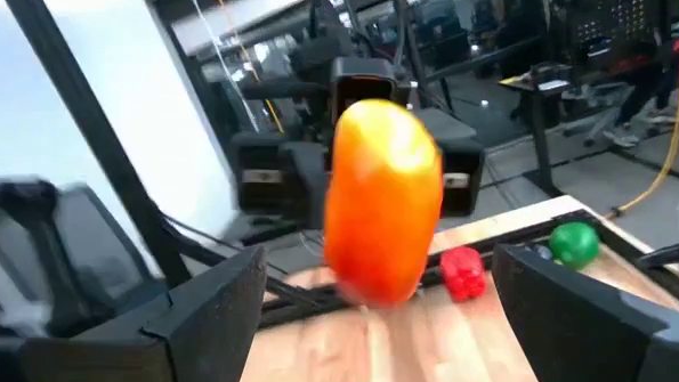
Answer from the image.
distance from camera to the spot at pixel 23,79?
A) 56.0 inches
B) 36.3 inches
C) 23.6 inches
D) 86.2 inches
D
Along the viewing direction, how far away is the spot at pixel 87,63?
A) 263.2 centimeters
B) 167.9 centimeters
A
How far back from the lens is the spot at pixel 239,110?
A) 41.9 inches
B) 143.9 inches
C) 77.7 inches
B
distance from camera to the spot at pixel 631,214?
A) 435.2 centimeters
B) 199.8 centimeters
B
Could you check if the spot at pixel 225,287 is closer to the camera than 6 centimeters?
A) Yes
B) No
B
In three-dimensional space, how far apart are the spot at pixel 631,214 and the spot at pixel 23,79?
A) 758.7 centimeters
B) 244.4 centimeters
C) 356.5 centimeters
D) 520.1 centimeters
C
